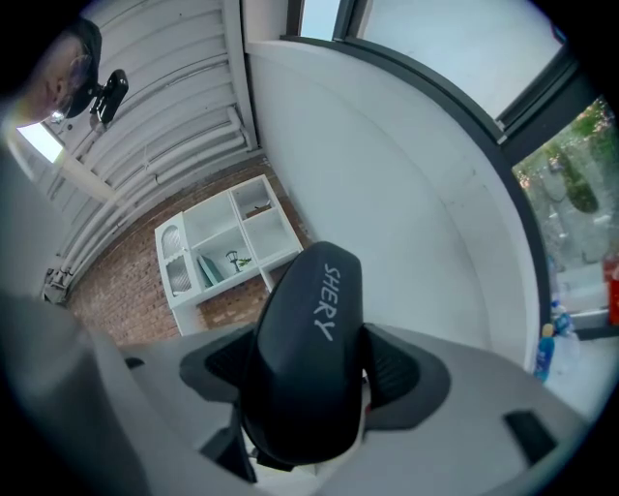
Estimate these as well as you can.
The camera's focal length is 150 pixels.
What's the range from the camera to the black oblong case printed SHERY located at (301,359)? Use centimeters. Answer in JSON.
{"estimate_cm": 7}
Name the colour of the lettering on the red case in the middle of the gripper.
The case is black, not red, and its lettering is white or light grey.
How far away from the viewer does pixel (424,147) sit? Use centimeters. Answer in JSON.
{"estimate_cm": 22}
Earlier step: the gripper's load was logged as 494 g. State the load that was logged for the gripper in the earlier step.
The logged load was 494 g.
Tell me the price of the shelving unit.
Can't tell from the photo.
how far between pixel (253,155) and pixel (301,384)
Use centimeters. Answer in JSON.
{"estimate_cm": 199}
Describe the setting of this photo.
It is an indoor room with white walls, a beamed ceiling and a window.
